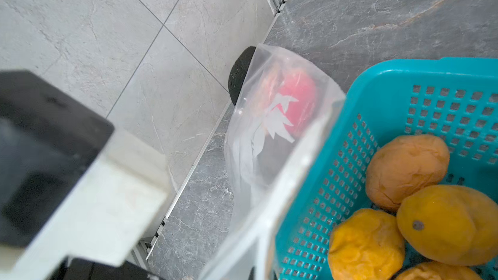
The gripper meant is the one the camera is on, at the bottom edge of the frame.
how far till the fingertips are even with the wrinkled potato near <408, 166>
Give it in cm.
11.5
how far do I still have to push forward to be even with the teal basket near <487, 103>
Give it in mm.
103
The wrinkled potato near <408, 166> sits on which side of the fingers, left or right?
right
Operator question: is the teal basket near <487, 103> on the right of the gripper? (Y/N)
Y
